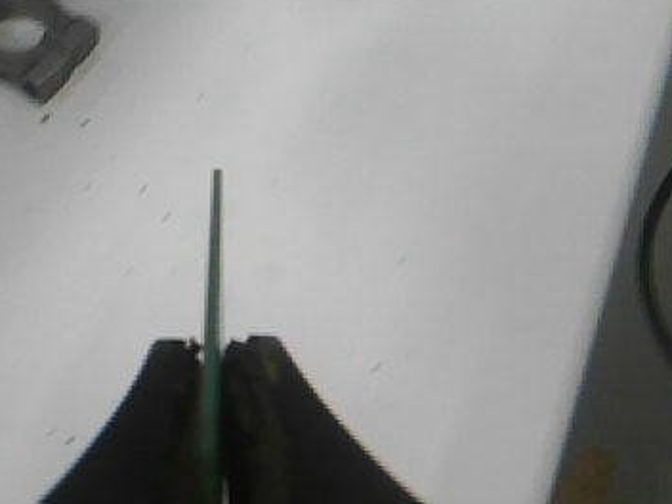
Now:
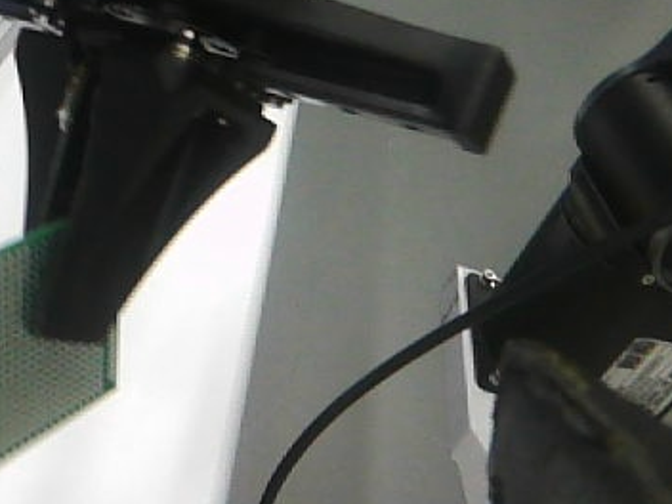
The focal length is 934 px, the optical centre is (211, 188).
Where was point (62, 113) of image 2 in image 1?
moved
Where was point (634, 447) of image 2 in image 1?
on the gripper
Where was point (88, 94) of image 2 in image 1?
out of view
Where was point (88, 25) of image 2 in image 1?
out of view
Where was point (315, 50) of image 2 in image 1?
moved
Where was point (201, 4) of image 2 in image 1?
out of view
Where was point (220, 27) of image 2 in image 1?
out of view
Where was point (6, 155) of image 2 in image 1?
out of view
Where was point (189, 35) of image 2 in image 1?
out of view
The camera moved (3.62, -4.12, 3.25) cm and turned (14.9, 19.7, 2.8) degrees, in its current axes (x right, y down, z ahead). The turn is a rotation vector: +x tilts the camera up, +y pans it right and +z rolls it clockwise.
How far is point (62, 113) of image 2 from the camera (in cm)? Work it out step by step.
Match in image 1: it moved, so can't triangulate
Estimated depth ≈ 21.8 cm
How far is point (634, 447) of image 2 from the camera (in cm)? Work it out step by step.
Match in image 1: it moves with the camera, so can't triangulate
Estimated depth ≈ 8.2 cm
